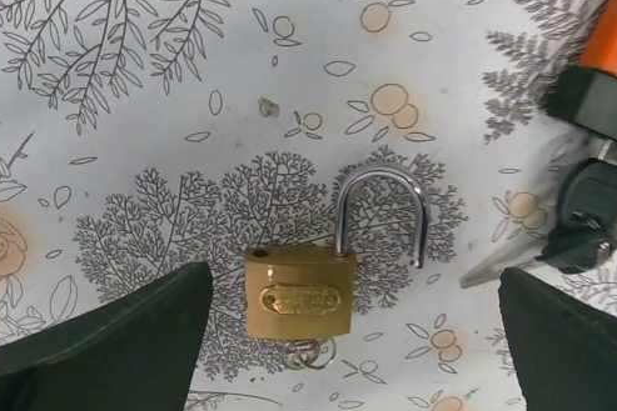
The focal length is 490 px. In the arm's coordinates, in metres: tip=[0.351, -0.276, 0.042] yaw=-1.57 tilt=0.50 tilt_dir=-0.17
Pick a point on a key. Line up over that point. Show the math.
Key: at (590, 191)
Where the gripper would land: (348, 248)
Offset right in the picture ≈ 0.073 m
Offset up in the picture ≈ 0.025 m
Picture right, in the arm's axes = (cos(yaw), sin(yaw)) = (cos(-1.57), sin(-1.57)) = (0.001, -1.000)
Picture up, in the arm's axes = (-sin(yaw), cos(yaw)) = (1.000, 0.001)
Move = offset right · picture right + offset up · picture up = 0.073 · (0.001, -1.000) + 0.025 · (1.000, 0.001) = (0.025, -0.073) m
Target = tip + move = (0.351, -0.276) + (0.025, -0.073) = (0.376, -0.349) m
Length of the move = √(0.025² + (-0.073)²) = 0.077 m
Lined up before the move (within 0.02 m)? 0.077 ≥ 0.02, so no
